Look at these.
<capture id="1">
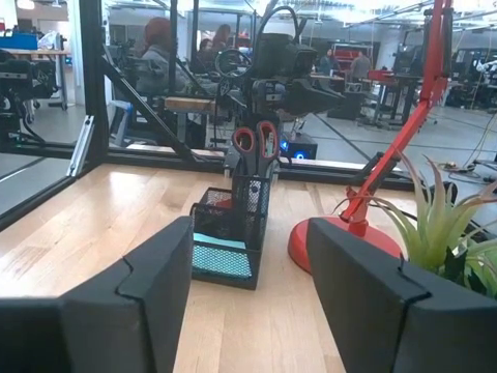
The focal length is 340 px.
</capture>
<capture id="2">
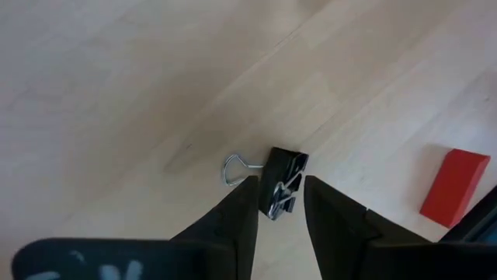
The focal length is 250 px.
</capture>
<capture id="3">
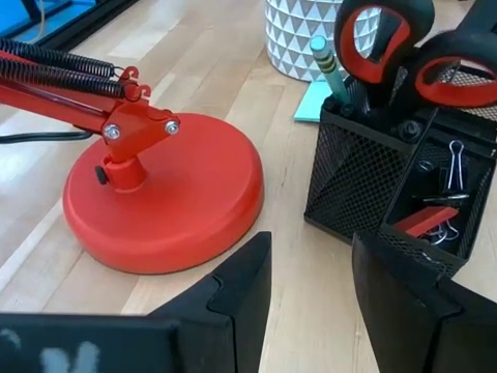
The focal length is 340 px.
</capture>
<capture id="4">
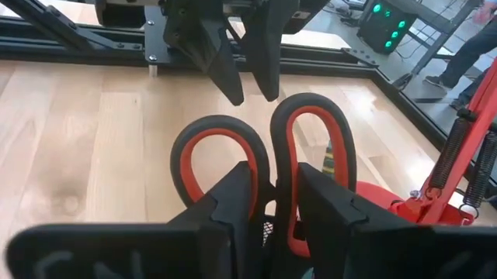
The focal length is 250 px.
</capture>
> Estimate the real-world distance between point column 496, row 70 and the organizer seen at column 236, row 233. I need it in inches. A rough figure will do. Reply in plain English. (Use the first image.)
Between point column 496, row 70 and the organizer seen at column 236, row 233, the distance is 192 inches.
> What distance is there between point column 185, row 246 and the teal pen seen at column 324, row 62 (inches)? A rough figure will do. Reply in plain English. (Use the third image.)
The vector from point column 185, row 246 to the teal pen seen at column 324, row 62 has a length of 5 inches.
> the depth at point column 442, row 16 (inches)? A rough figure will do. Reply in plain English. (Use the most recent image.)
The estimated depth of point column 442, row 16 from the camera is 109 inches.
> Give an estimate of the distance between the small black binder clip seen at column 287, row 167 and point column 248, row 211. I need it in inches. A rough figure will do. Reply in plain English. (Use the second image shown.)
The distance of the small black binder clip seen at column 287, row 167 from point column 248, row 211 is about 2 inches.
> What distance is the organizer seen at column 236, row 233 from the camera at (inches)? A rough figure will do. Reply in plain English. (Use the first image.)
The organizer seen at column 236, row 233 has a depth from the camera of 19 inches.
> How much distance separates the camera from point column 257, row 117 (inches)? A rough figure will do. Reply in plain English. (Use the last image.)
The distance between the camera and point column 257, row 117 comes out to 13 inches.
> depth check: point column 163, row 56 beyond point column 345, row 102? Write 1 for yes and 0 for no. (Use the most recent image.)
0
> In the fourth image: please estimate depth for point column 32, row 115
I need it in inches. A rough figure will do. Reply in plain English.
The depth of point column 32, row 115 is 10 inches.
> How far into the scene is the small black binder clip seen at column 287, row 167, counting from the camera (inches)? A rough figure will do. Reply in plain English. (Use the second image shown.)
The small black binder clip seen at column 287, row 167 sits 5 inches from the camera.
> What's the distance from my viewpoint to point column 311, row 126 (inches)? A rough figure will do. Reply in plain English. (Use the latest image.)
Point column 311, row 126 has a depth from the camera of 14 inches.
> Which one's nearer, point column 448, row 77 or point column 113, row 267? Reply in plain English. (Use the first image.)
Between point column 448, row 77 and point column 113, row 267, the lens is nearest to point column 113, row 267.
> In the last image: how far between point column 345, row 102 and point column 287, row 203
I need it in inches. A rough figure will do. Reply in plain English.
In the real scene, point column 345, row 102 and point column 287, row 203 are separated by 15 inches, point to point.
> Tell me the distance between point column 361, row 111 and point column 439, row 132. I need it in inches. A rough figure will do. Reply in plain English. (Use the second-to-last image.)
Point column 361, row 111 and point column 439, row 132 are 5 inches apart.
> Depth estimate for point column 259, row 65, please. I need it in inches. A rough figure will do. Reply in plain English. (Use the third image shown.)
Point column 259, row 65 has a depth from the camera of 16 inches.
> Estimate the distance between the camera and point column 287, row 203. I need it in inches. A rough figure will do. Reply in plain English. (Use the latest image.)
From where the picture was taken, point column 287, row 203 is about 4 inches away.
